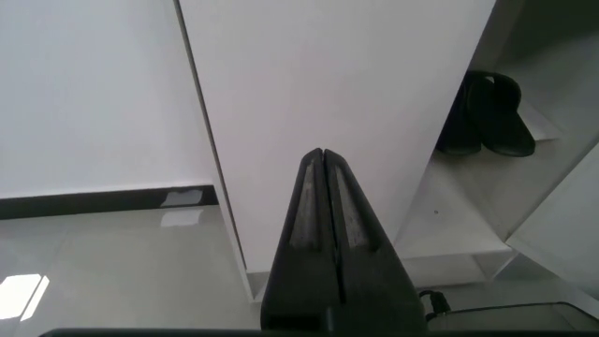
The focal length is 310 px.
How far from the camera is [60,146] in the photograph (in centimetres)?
62.3

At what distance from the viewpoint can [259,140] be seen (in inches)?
11.83

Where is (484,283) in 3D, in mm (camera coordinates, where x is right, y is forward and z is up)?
(389, 641, -236)

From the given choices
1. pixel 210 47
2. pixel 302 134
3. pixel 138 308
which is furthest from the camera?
pixel 138 308

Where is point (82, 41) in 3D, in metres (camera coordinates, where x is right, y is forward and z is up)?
(-0.340, 0.483, 0.203)

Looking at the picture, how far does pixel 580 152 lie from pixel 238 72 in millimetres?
446

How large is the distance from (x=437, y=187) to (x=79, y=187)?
79.5 centimetres

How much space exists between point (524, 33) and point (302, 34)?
0.47 meters

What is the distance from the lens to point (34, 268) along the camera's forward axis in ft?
2.17

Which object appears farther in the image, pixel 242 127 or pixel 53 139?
pixel 53 139

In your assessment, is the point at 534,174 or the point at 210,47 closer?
the point at 210,47

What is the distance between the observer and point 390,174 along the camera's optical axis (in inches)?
14.11

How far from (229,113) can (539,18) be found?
0.51 meters

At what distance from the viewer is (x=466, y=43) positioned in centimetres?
25.0

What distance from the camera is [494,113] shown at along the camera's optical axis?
433 millimetres

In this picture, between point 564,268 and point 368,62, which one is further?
point 564,268

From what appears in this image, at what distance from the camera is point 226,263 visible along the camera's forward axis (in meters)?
0.67

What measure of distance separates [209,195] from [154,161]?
150mm

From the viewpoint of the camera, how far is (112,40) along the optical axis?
487mm

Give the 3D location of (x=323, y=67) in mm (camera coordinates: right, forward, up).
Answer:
(20, 253, 84)

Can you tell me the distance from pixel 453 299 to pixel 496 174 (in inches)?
10.28

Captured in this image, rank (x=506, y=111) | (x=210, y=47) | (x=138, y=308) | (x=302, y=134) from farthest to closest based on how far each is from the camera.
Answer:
1. (x=138, y=308)
2. (x=506, y=111)
3. (x=302, y=134)
4. (x=210, y=47)

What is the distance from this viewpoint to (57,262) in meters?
0.67
